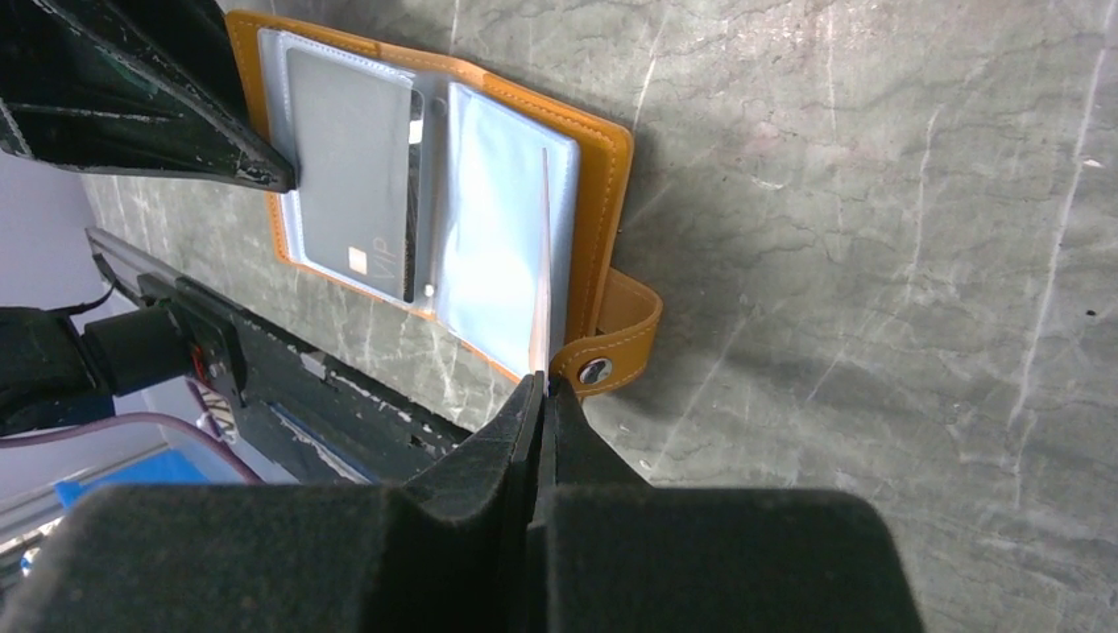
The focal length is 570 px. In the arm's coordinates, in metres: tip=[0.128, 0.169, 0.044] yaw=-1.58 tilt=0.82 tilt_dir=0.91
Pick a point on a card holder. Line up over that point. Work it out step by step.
Card holder: pixel (615, 309)
Going straight down, the gripper lands at: (625, 341)
Offset right in the picture ~ -0.005 m
Offset up in the picture ~ 0.009 m
Picture right, in the arm's axes = (cos(yaw), sin(yaw)) = (cos(-1.58), sin(-1.58)) = (-0.009, -1.000)
Picture up, in the arm's axes = (-sin(yaw), cos(yaw)) = (1.000, -0.009)
Move = offset right * picture right + offset up * picture up = -0.005 * (-0.009, -1.000) + 0.009 * (1.000, -0.009) = (0.009, 0.005) m
New position = tip + move = (0.128, 0.169) + (0.009, 0.005) = (0.137, 0.174) m
Length of the move = sqrt(0.009**2 + 0.005**2) = 0.010 m
Already lined up (within 0.02 m)? 0.010 < 0.02, so yes
